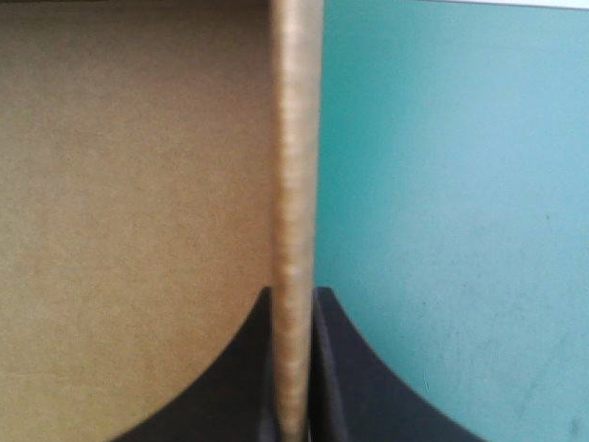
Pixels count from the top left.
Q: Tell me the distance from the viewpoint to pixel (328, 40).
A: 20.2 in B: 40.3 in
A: A
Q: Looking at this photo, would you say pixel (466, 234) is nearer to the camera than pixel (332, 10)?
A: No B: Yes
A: B
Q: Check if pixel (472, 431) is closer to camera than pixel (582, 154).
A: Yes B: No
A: A
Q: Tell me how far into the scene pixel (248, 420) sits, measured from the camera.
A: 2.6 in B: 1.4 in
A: A
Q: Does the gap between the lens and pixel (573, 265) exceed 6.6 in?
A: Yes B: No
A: A
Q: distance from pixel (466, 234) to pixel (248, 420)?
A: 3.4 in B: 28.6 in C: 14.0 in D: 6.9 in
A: C
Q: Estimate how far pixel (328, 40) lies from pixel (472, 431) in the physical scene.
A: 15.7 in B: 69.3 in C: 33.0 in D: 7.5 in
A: A
